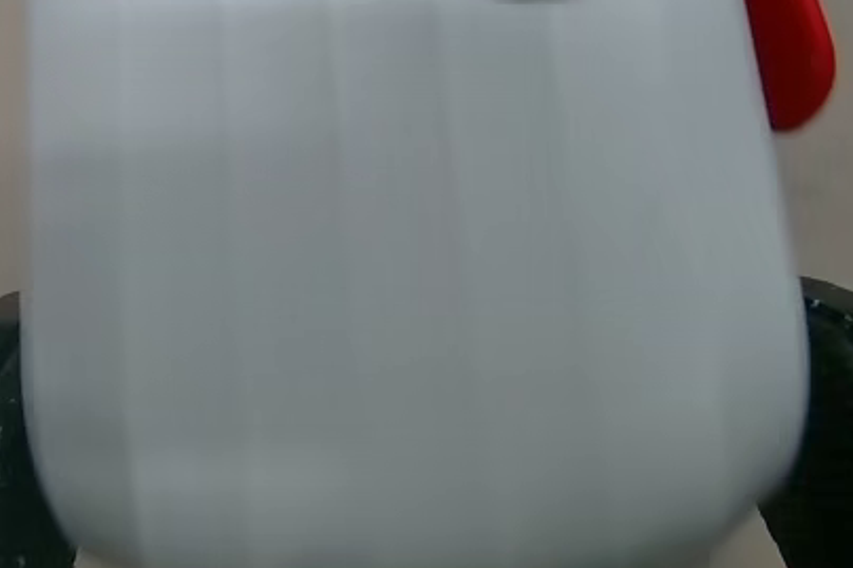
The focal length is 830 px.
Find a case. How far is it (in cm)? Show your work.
Location: (416, 262)
Endpoints: (29, 186), (777, 183)
Size in pixels = sqrt((777 - 29)^2 + (186 - 183)^2) = 748 px
Real size: about 6.1 cm
Depth = focal length * real size / size in pixels = 830 * 6.1 / 748 = 6.8 cm
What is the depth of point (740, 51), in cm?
7.0
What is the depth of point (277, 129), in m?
0.065
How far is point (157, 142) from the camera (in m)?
0.065
